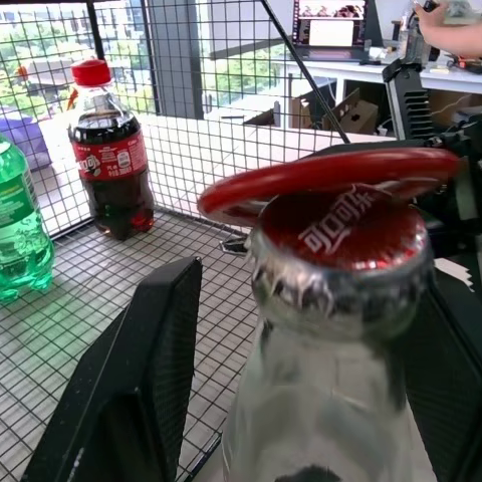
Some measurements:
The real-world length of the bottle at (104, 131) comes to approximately 15.1 centimetres.
